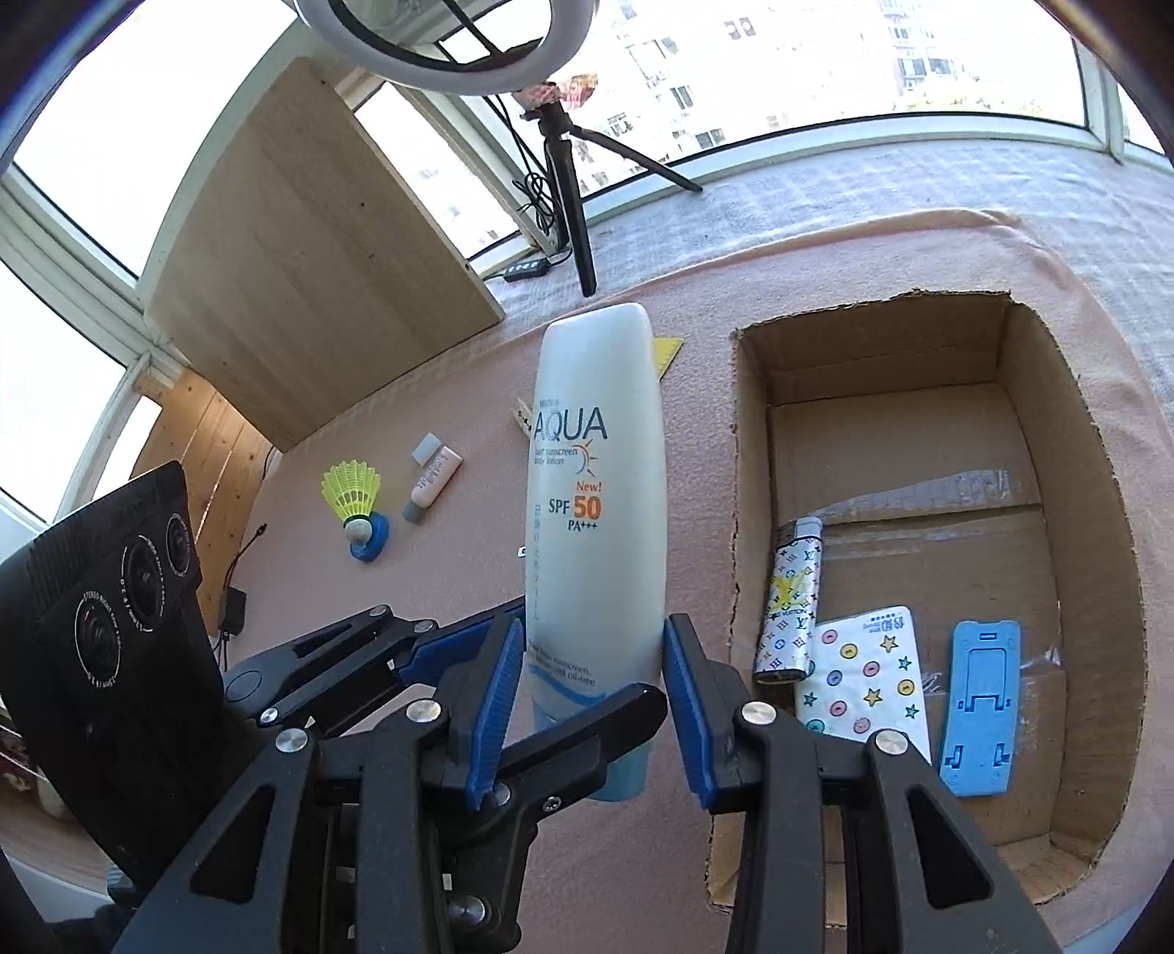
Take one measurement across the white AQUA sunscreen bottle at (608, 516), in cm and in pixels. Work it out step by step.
Actual span ≈ 3.5 cm
Edge pixels: (527, 515), (666, 517)
Span in the image = √((666 − 527)² + (517 − 515)²) = 139 px
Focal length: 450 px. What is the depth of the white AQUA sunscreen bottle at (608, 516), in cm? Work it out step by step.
Depth = focal length × actual span / span in the image = 450 × 3.5 / 139 = 11.3 cm
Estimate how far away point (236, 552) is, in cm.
66.1
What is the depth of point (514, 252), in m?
0.516
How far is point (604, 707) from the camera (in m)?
0.098
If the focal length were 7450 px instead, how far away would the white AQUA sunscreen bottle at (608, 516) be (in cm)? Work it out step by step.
Depth = focal length × actual span / span in the image = 7450 × 3.5 / 139 = 187.6 cm
